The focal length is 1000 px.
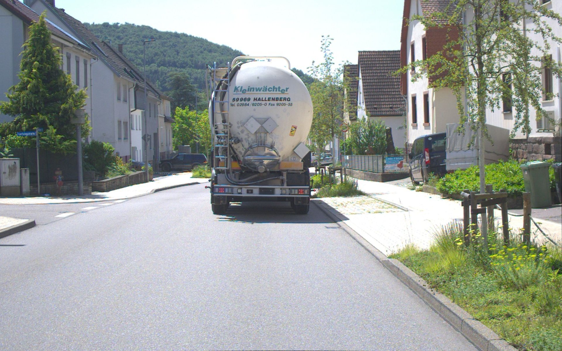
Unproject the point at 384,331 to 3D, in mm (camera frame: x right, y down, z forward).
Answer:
(944, 1418, 8955)

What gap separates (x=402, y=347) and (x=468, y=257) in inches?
149

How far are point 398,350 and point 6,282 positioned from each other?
606 cm

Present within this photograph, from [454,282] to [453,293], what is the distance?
1.82 feet

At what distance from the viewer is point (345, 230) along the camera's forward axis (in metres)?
20.4

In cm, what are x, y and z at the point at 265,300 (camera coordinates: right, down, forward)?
(-15, 137, 1078)

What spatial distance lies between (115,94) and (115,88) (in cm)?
45

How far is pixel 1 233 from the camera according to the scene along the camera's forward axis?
18.2 meters

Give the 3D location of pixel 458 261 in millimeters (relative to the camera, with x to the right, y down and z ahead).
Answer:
(2072, 1033, 11607)

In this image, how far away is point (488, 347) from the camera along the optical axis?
25.7ft

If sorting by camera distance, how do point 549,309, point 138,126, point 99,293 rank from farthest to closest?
point 138,126 → point 99,293 → point 549,309

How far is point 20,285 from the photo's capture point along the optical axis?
1201 centimetres

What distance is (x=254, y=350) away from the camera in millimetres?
8015

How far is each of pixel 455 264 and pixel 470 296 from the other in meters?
2.01

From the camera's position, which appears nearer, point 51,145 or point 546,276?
point 546,276

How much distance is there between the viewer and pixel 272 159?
22.9 m

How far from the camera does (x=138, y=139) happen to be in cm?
7494

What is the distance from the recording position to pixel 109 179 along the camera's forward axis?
150 feet

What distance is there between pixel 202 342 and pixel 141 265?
19.9 ft

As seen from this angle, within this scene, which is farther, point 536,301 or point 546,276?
point 546,276

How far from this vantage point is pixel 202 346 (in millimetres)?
8129

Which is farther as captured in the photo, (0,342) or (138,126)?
(138,126)

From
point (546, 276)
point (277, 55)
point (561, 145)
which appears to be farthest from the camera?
point (561, 145)
